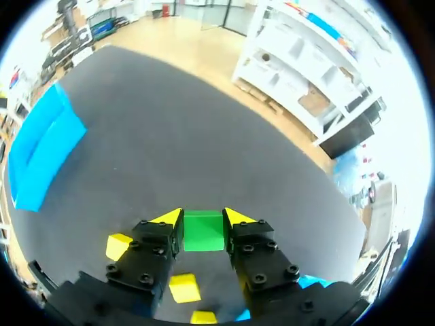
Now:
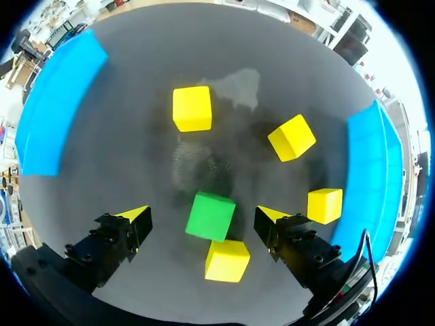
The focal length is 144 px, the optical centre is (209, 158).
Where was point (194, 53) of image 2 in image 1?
[144, 186]
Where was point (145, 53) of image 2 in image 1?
[110, 157]
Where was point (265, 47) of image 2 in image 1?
[218, 193]
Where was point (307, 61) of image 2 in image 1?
[263, 211]
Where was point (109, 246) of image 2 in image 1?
on the gripper
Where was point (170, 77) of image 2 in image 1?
[119, 205]
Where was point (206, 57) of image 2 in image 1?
[152, 197]
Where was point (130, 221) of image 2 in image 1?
on the gripper
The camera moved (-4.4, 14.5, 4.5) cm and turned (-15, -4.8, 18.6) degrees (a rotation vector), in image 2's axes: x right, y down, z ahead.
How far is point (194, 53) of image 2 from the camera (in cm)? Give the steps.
In image 1: (144, 186)
Lens distortion: too large to triangulate
Estimated depth ≈ 14.4 cm
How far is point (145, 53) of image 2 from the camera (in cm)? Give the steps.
In image 1: (110, 157)
Lens distortion: too large to triangulate
Estimated depth ≈ 14.7 cm
